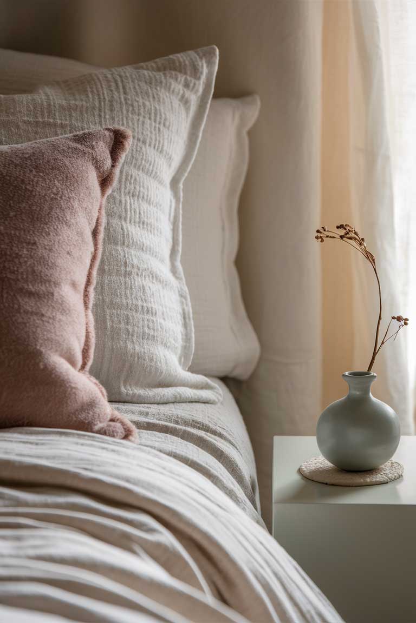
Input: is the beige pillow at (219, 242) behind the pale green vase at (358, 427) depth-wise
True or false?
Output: true
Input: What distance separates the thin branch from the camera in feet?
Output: 5.1 feet
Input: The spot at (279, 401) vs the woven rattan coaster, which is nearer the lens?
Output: the woven rattan coaster
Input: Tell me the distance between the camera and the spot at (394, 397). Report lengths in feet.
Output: 6.0 feet
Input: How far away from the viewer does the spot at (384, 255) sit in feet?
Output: 6.0 feet
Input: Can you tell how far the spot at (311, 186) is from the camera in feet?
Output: 6.1 feet
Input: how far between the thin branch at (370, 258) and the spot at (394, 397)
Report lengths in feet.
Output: 1.3 feet
